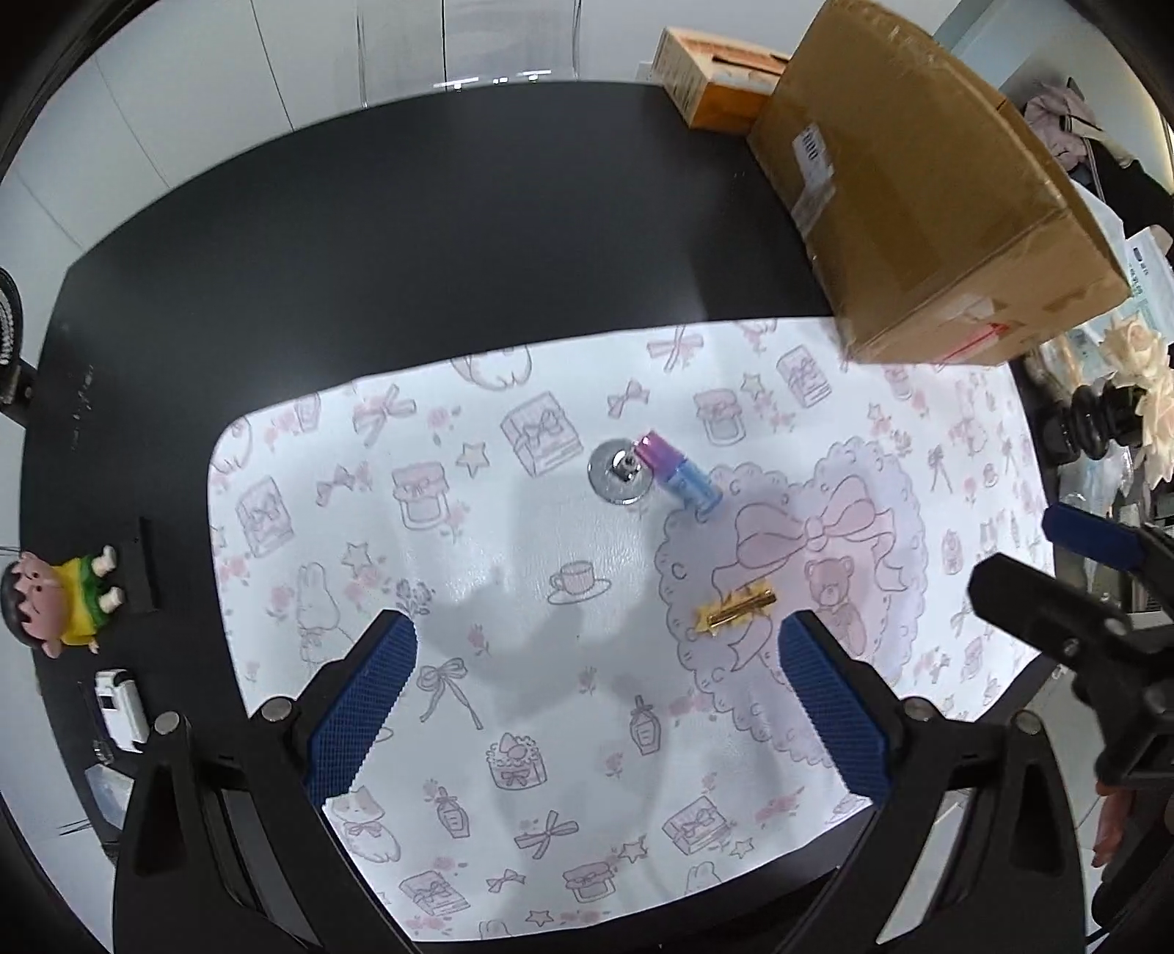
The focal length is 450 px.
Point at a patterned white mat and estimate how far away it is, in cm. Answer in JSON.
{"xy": [513, 660], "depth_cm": 22.0}
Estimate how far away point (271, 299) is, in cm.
23.0
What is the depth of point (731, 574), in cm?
24.5
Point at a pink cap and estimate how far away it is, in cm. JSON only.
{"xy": [658, 451], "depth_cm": 23.8}
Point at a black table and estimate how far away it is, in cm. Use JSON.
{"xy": [367, 257], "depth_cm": 24.6}
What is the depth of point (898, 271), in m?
0.212
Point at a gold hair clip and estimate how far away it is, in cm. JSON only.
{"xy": [737, 612], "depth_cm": 23.7}
